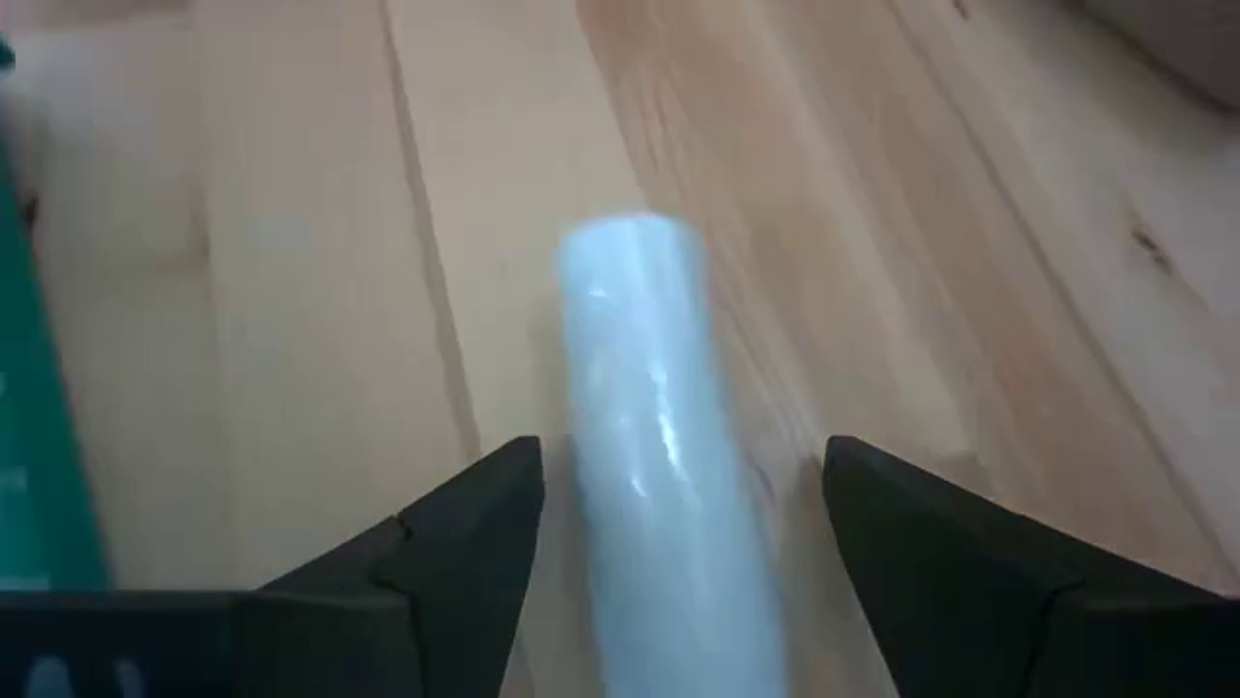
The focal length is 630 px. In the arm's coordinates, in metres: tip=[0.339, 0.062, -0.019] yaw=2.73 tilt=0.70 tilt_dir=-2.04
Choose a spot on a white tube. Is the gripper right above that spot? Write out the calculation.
White tube: at (650, 427)
Going straight down, the gripper lands at: (682, 461)
Gap right in the picture ≈ -0.007 m
Gap up in the picture ≈ 0.002 m
Picture right, in the arm's axes = (cos(yaw), sin(yaw)) = (cos(2.73), sin(2.73)) = (-0.916, 0.400)
Picture up, in the arm's axes = (-sin(yaw), cos(yaw)) = (-0.400, -0.916)
Move = gap right · picture right + gap up · picture up = -0.007 · (-0.916, 0.400) + 0.002 · (-0.400, -0.916) = (0.006, -0.005) m
New position = tip + move = (0.339, 0.062) + (0.006, -0.005) = (0.345, 0.057) m
Distance to move = √(0.006² + (-0.005)²) = 0.008 m
Lined up (within 0.02 m)? 0.008 < 0.02, so yes
